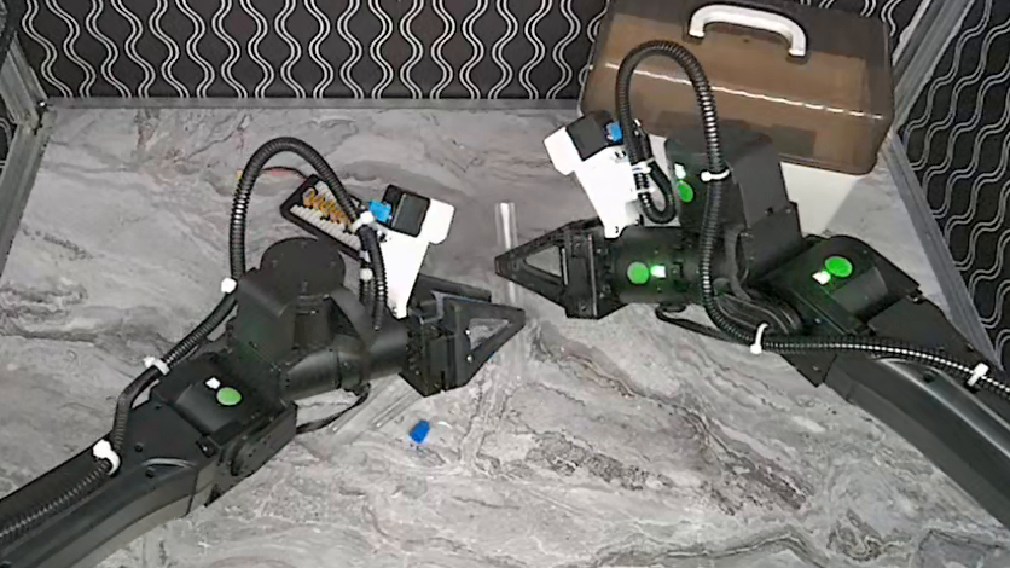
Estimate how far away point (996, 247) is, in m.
1.038
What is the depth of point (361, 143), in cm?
119.6
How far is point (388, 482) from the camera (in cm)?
90.4
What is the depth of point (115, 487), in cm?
51.4
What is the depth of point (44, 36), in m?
1.198
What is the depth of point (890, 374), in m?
0.499
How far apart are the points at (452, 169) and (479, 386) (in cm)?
30.6
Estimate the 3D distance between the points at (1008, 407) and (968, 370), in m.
0.026
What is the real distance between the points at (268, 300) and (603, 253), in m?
0.244
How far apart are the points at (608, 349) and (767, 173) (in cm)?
47.0
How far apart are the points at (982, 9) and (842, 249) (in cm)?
71.7
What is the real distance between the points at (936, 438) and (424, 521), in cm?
51.1
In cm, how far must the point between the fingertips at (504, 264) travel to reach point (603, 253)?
10.2
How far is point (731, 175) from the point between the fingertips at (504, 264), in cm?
22.4
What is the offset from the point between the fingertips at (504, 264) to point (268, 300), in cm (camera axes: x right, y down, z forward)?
-16.5, 1.2, -16.0
